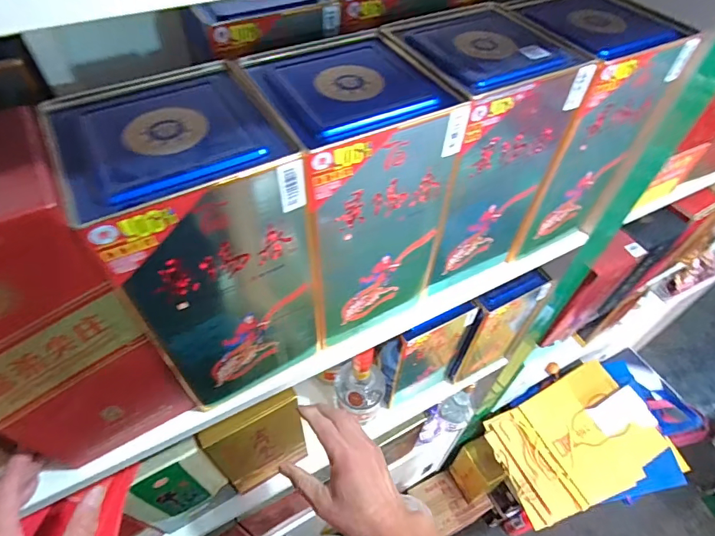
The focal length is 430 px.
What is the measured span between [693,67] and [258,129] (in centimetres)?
45.4

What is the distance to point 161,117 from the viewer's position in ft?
0.988

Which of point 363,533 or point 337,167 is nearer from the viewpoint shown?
point 337,167

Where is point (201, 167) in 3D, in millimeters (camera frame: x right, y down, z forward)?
(-98, -63, 270)

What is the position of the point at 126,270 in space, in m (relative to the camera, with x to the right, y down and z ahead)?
(-0.144, 0.002, 0.268)

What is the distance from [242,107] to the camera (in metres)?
0.315

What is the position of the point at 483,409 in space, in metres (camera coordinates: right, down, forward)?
(0.381, 0.429, 1.300)

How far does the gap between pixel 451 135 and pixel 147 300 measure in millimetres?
258

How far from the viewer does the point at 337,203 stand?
0.334 metres

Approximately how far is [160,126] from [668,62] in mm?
470

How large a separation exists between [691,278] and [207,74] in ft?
5.689

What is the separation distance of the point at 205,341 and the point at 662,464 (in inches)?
55.27

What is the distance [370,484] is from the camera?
1.501 feet

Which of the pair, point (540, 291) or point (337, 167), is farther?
point (540, 291)

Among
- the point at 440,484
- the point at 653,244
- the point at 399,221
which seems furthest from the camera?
the point at 440,484

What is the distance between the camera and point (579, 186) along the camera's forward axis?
0.520 metres

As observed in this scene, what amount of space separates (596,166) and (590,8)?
0.166 meters

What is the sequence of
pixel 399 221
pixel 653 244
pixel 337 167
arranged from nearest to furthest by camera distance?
pixel 337 167 → pixel 399 221 → pixel 653 244

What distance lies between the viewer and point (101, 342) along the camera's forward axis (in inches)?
12.20

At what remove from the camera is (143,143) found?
28.3 cm

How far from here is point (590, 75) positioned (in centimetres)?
38.2

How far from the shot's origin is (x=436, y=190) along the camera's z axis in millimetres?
382
